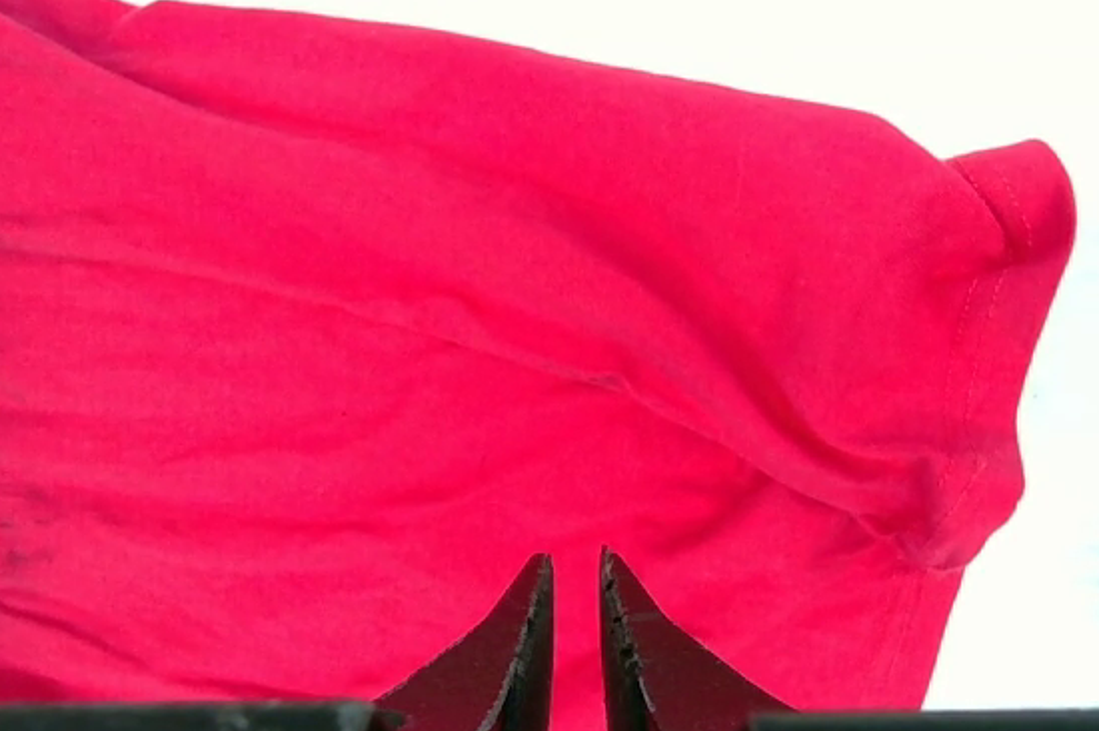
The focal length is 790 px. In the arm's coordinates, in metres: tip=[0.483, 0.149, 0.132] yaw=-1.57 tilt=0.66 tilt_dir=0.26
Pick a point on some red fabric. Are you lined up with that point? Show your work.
Red fabric: pixel (326, 316)
Spot straight below the gripper: (649, 428)
Gap right in the picture: about -0.111 m
Gap up in the picture: about 0.035 m
Picture right, in the arm's axes = (cos(yaw), sin(yaw)) = (cos(-1.57), sin(-1.57)) = (0.001, -1.000)
Picture up, in the arm's axes = (-sin(yaw), cos(yaw)) = (1.000, 0.001)
Move = gap right * picture right + gap up * picture up = -0.111 * (0.001, -1.000) + 0.035 * (1.000, 0.001) = (0.035, 0.111) m
Goal = tip + move = (0.483, 0.149) + (0.035, 0.111) = (0.518, 0.260) m
Distance to move = sqrt(0.035^2 + 0.111^2) = 0.116 m
Lined up (within 0.02 m)? 0.116 >= 0.02, so no
